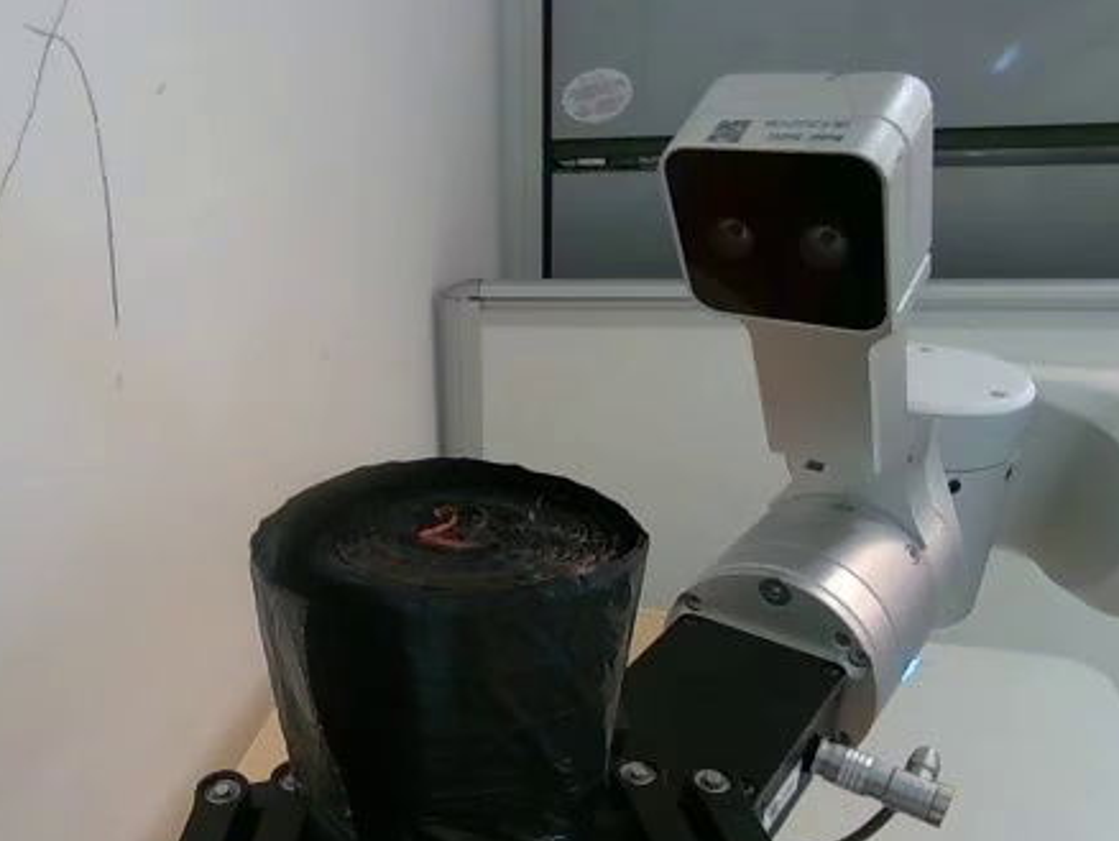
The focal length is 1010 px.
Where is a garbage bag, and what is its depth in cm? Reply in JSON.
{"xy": [456, 681], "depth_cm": 11.9}
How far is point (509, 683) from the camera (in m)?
0.121
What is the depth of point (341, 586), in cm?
11.5
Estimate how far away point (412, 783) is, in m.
0.127
